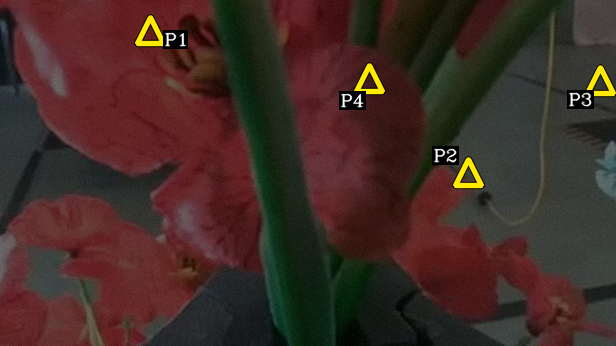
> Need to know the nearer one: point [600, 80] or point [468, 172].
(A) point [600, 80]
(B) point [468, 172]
B
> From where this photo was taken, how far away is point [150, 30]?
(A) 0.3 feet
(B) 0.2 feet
A
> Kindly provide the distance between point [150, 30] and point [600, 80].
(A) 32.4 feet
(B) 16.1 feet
B
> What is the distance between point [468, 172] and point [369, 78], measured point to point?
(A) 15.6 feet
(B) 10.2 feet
B
